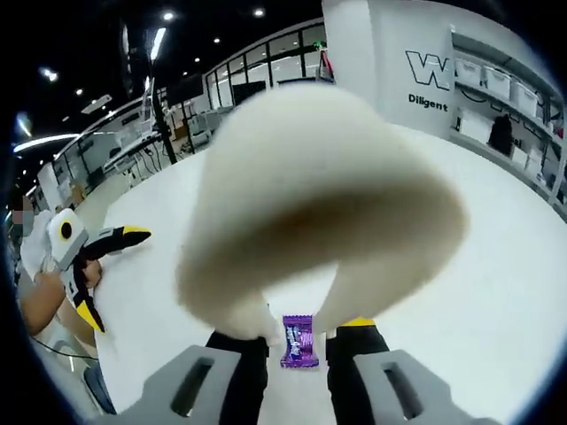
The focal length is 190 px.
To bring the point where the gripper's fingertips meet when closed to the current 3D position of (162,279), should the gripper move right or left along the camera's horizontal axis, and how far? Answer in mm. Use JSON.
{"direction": "left", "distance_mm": 169}

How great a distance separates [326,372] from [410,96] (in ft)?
8.785

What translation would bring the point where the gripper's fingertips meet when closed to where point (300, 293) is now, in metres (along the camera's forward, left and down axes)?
(0.034, 0.004, 0.011)

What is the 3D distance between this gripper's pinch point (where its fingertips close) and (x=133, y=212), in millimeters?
429

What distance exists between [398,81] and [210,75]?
5.437 m

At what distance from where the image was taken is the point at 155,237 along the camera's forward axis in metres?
0.240

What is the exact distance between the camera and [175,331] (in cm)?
12.9

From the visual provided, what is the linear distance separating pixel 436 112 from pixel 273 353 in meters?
2.647

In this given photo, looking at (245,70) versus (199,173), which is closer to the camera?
(199,173)

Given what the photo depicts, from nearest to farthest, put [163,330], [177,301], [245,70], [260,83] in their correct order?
[163,330]
[177,301]
[260,83]
[245,70]

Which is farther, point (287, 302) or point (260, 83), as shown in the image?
point (260, 83)

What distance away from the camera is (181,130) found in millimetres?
3637

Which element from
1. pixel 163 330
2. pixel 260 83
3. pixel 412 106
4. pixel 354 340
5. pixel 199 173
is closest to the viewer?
pixel 354 340

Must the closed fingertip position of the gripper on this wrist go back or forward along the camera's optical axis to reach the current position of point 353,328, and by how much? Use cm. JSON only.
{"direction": "back", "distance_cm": 5.3}

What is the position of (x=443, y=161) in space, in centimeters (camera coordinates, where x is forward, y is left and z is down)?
(38.8, -43.2, -17.0)

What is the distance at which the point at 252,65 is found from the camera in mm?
3324

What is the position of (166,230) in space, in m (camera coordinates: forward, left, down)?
(0.250, 0.204, 0.016)

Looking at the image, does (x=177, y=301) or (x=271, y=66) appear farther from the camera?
(x=271, y=66)

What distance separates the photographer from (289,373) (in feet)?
0.345

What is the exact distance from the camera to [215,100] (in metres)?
4.470

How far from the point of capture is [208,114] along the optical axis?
350.4cm

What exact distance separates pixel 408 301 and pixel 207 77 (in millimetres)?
6692

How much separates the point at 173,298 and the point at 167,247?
0.092 meters

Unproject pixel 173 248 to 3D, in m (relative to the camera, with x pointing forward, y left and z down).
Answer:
(0.218, 0.166, 0.038)

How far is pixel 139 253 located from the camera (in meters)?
0.213

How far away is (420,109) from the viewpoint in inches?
63.79

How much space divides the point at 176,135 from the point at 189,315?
201.68 inches
